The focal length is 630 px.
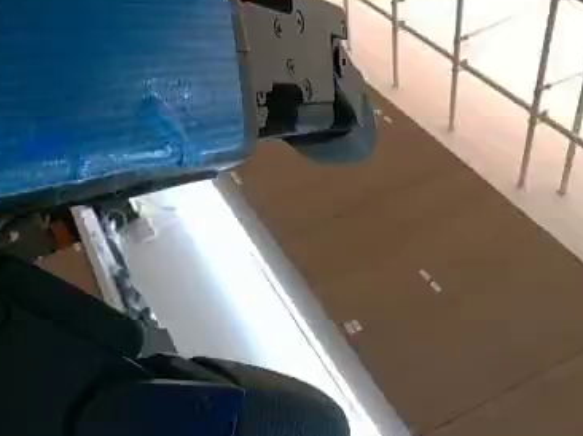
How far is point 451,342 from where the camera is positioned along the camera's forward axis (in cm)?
218.0

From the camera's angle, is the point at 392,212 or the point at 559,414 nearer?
the point at 559,414

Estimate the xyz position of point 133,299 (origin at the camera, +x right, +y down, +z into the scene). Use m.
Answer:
(-0.703, 0.364, 2.713)

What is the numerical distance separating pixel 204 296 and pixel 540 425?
1.42 metres

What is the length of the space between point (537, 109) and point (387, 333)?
1490mm

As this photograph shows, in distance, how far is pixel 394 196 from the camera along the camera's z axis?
8.937 ft

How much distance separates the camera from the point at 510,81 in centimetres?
324.1

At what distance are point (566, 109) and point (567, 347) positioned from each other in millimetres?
1357

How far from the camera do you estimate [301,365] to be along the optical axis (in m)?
2.36

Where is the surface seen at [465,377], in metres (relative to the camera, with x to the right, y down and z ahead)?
(0.579, 0.535, 2.077)

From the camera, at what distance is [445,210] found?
262.3cm

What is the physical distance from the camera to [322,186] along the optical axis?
9.293 ft

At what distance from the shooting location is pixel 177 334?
8.386 feet

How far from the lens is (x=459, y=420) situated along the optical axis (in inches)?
77.80

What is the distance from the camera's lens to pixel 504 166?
3.11 m

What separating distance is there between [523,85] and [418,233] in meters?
1.13

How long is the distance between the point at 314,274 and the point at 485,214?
0.73 metres

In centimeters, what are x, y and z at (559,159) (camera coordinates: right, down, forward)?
(124.1, -26.4, 299.9)

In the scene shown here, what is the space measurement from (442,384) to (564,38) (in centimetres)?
181.0
